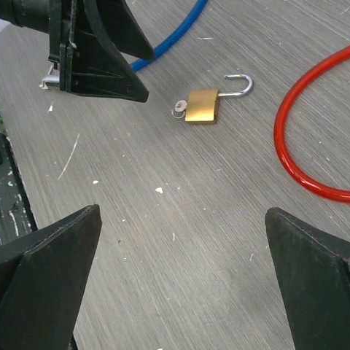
1. What's the distance from the claw tips to the padlock at (203,105), in inches? No need to be exact. Digits only.
10
